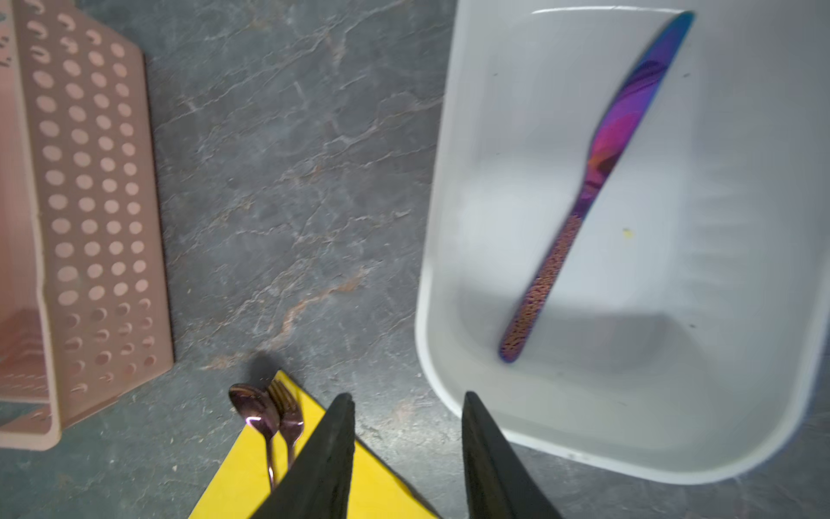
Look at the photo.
If a visual-servo error is the spoon seen at (x=252, y=402)'s pixel position minus the knife seen at (x=624, y=116)'s, does the x part of that error point right or left?
Answer: Left
Turn the picture a quarter turn counterclockwise: would the spoon seen at (x=252, y=402) be below or above the knife seen at (x=624, y=116)?
Answer: Below
If a horizontal line swept down the image from its top edge, which would it touch first, the knife seen at (x=624, y=116) or the spoon seen at (x=252, y=402)?
Answer: The knife
